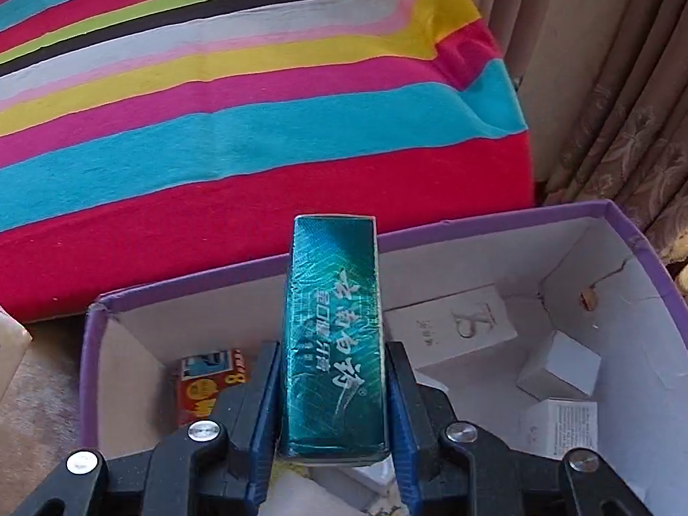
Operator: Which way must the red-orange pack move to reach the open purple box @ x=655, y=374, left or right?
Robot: right
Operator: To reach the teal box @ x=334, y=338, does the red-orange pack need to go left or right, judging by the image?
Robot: right
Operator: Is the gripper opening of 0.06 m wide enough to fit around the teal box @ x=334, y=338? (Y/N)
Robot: Y
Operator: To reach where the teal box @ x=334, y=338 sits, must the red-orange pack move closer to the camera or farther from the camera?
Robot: closer
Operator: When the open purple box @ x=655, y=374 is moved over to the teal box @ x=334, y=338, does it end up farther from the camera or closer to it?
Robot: closer
